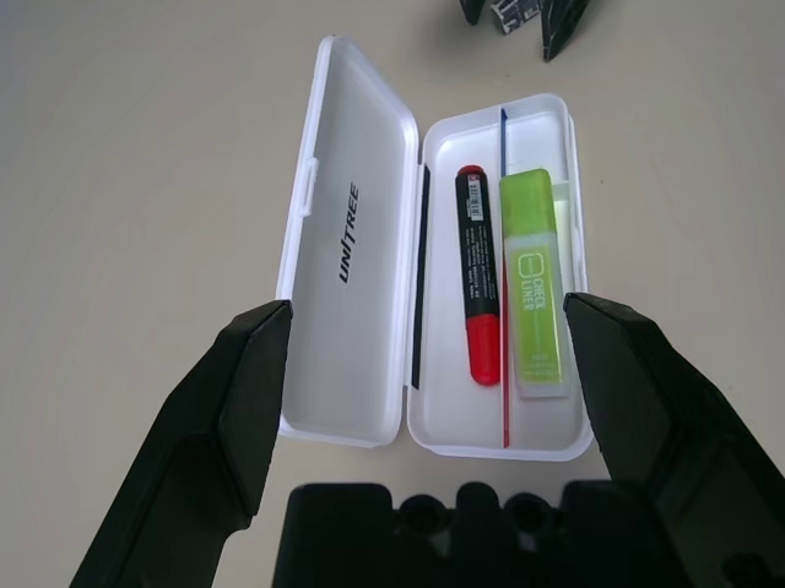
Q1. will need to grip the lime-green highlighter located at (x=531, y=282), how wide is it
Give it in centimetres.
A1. 2.4 cm

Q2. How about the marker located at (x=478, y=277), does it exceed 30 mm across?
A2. no

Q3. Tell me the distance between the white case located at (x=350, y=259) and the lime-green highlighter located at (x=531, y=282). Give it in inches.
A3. 3.5 in

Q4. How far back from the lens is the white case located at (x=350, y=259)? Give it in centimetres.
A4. 23.6 cm

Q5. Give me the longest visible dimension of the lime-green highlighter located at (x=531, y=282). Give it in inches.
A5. 4.4 in

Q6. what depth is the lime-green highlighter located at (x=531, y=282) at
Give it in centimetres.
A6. 23.1 cm

